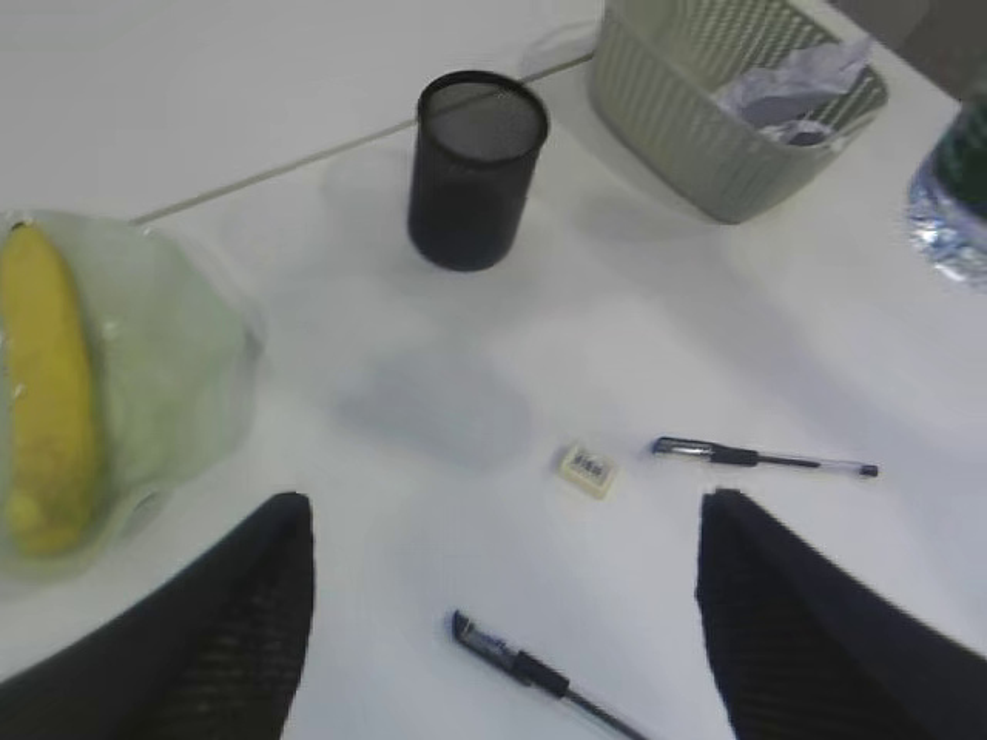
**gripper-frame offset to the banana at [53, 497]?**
7.8 inches to the left, 4.2 inches down, 7.4 inches forward

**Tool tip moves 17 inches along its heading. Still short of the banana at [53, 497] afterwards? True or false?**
False

